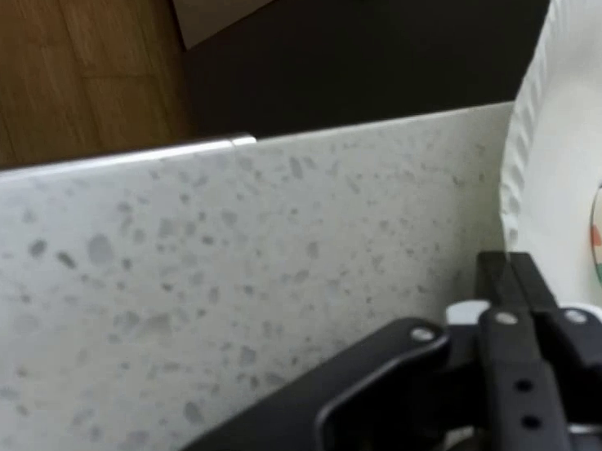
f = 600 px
Quick one: how much further out is point <469, 99> than point <290, 413>? Answer: About 598 mm.
How far back from the lens is point <342, 43>? Answer: About 808 mm.
What's the distance to point <300, 355> from the camera position? Answer: About 123 mm.
